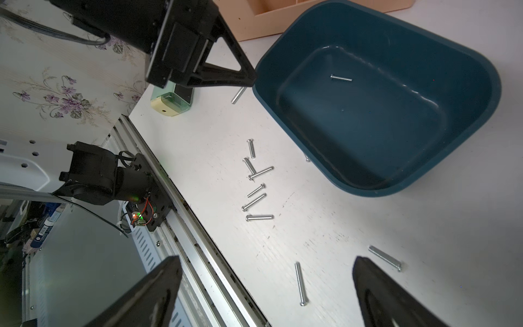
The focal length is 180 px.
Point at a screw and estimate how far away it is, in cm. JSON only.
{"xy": [249, 205], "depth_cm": 29.2}
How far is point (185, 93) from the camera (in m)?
0.419
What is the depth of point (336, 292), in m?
0.215
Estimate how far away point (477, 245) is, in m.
0.175
